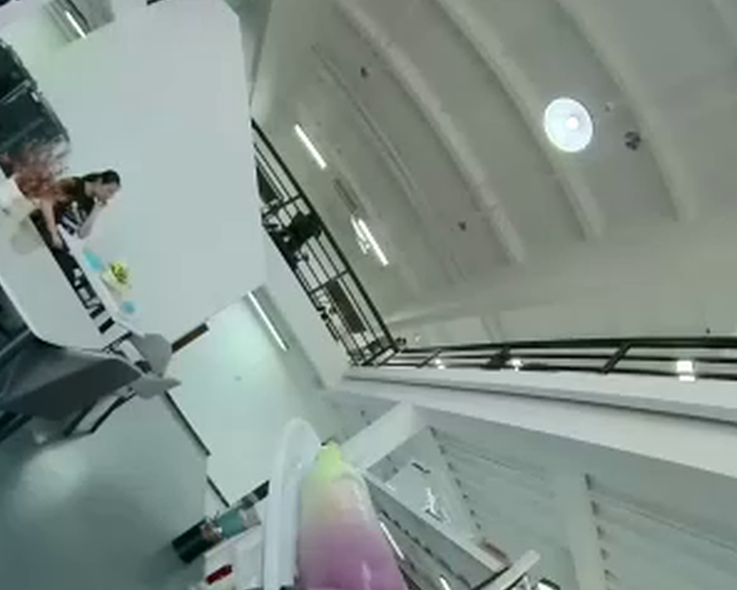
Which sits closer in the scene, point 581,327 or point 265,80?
point 581,327

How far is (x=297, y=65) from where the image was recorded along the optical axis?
7.779 m

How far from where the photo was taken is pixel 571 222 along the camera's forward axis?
19.038 ft

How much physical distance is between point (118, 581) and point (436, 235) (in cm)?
774.0

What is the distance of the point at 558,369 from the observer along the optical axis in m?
3.389

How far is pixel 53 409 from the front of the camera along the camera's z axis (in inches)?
36.07

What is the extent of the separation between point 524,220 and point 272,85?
5679mm

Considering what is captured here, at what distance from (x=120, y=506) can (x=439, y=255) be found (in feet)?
24.124

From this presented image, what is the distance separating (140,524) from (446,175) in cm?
705.1

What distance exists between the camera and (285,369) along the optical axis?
6684mm

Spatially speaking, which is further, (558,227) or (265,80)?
(265,80)

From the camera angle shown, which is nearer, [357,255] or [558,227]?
[558,227]

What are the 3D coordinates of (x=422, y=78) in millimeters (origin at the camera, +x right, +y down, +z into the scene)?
(997, -3648, 6453)

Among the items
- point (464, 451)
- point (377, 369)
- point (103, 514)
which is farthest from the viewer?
point (377, 369)

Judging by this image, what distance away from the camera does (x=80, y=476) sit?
168.3 cm

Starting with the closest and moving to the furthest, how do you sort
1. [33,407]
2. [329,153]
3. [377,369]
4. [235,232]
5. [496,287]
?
[33,407] < [235,232] < [377,369] < [496,287] < [329,153]

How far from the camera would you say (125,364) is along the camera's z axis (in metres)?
0.966

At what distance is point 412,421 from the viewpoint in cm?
348.6

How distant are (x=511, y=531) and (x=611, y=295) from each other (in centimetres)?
324.3

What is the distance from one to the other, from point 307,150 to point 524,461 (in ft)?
26.780

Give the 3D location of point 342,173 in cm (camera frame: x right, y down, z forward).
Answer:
(-53.6, -283.5, 901.5)

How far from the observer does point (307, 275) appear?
20.751ft

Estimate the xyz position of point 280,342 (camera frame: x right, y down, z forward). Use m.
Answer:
(-1.582, 0.825, 6.712)
